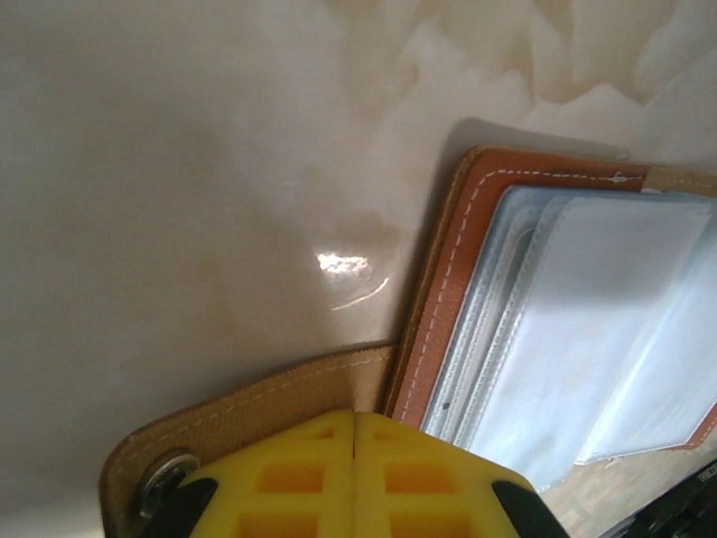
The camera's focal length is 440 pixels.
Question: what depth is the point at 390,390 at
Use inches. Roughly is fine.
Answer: 4 inches

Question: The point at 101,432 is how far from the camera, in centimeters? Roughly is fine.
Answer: 7 centimeters

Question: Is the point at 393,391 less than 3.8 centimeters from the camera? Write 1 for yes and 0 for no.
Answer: 0

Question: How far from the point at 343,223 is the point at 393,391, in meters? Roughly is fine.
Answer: 0.04 meters

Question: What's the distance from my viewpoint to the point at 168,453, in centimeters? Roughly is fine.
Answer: 7 centimeters

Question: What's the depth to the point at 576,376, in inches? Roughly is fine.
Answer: 4 inches

